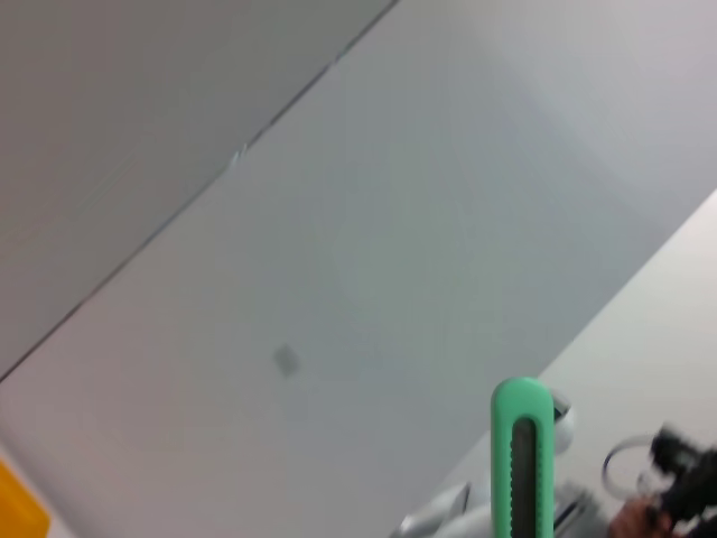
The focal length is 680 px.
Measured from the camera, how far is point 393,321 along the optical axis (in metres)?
0.727

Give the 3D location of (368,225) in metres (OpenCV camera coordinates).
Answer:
(0.019, -0.050, 0.738)

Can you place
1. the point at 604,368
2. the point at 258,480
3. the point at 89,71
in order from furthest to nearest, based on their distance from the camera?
the point at 604,368
the point at 258,480
the point at 89,71

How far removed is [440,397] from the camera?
71.9cm

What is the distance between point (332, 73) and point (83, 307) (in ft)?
1.212

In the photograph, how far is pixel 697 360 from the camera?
231.2cm

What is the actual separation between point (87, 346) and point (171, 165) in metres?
0.216

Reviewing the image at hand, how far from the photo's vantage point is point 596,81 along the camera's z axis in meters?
0.766

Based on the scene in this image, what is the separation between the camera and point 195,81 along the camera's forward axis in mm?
583

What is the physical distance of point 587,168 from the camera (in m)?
0.753

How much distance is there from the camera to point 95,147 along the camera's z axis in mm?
545

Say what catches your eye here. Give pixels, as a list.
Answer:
- art knife (522, 453)

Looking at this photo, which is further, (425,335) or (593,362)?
(593,362)

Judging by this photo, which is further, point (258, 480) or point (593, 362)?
point (593, 362)

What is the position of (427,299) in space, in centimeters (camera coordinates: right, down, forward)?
(8.2, 3.0, 73.1)

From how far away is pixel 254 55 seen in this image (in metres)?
0.626

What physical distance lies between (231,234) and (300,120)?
0.485ft

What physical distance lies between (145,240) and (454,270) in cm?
33.1
